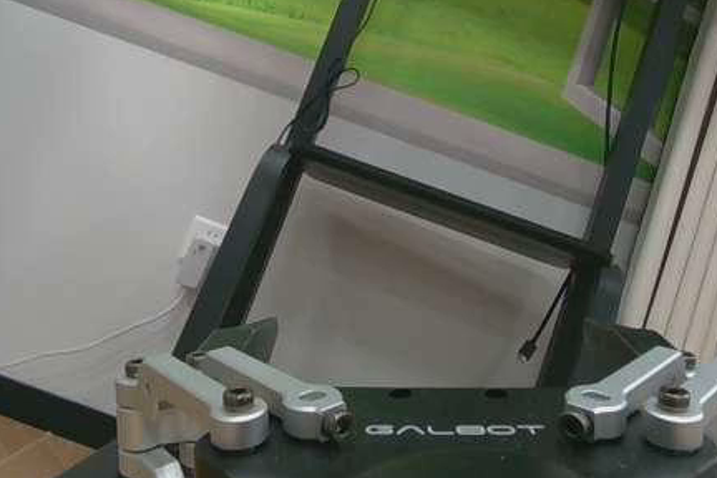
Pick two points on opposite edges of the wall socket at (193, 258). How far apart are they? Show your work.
Real span: about 12.5 cm
Edges: (181, 285), (212, 220)
Span in the image = sqrt((212 - 181)^2 + (285 - 220)^2) = 72 px
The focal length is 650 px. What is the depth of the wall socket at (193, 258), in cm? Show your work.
Distance from the camera = focal length * real span / span in the image = 650 * 12.5 / 72 = 112.8 cm
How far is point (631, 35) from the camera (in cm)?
126.0
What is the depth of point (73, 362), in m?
1.147
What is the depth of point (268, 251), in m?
1.071
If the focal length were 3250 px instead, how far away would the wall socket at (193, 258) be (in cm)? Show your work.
Distance from the camera = focal length * real span / span in the image = 3250 * 12.5 / 72 = 564.2 cm
